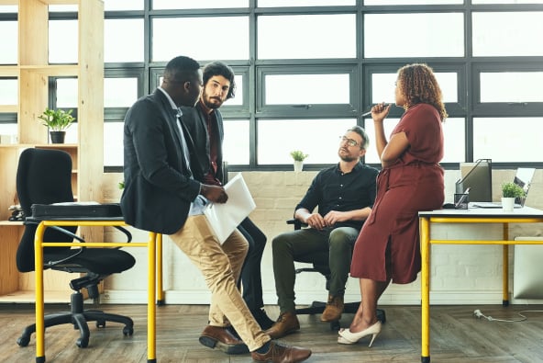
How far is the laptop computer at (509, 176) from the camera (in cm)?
350.0
